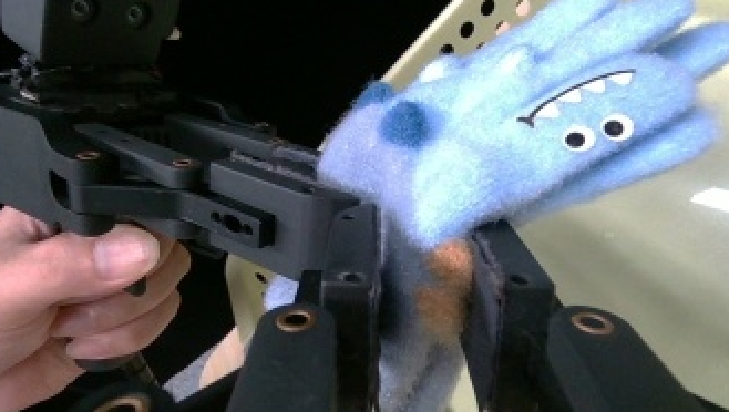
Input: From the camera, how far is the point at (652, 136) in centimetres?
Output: Approximately 8.9 cm
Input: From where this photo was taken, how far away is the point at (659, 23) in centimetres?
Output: Approximately 9.5 cm
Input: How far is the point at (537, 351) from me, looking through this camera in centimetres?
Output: Approximately 7.0 cm
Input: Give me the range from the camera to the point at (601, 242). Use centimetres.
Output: Approximately 22.1 cm
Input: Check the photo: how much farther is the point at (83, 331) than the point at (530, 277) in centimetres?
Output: Approximately 10.5 cm
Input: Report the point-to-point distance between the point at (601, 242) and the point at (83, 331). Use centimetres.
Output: Approximately 21.9 cm
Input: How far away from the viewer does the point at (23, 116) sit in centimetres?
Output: Approximately 12.8 cm
